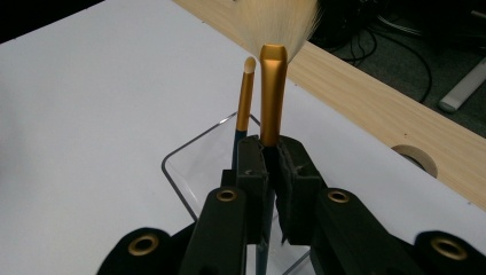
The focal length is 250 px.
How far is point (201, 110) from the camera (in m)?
0.292
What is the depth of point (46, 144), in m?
0.287
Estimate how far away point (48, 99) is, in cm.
33.1
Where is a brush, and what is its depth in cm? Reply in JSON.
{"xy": [249, 68], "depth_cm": 13.6}
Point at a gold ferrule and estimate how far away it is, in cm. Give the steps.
Position in the image: (272, 54)
Edges: (273, 45), (273, 146)
Span in pixels = 146 - 45 = 101 px
Physical span ~ 3.8 cm
Depth = focal length * physical span / span in pixels = 250 * 3.8 / 101 = 9.4 cm
